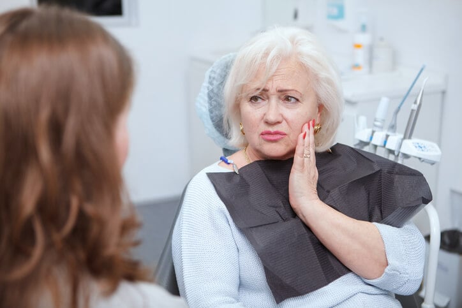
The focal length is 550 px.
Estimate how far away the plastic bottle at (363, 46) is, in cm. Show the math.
Edge pixels: (364, 13), (360, 73)
Physical size ~ 29.0 cm
Size in pixels = sqrt((364 - 360)**2 + (73 - 13)**2) = 60 px
Distance = focal length * physical size / size in pixels = 550 * 29.0 / 60 = 265.8 cm
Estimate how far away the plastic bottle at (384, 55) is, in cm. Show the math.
Edge pixels: (381, 37), (381, 72)
Physical size ~ 16.5 cm
Size in pixels = 72 - 37 = 35 px
Distance = focal length * physical size / size in pixels = 550 * 16.5 / 35 = 259.3 cm
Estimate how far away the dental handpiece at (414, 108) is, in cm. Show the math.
Edge pixels: (426, 77), (406, 139)
Physical size ~ 19.0 cm
Size in pixels = sqrt((426 - 406)**2 + (139 - 77)**2) = 65 px
Distance = focal length * physical size / size in pixels = 550 * 19.0 / 65 = 160.8 cm
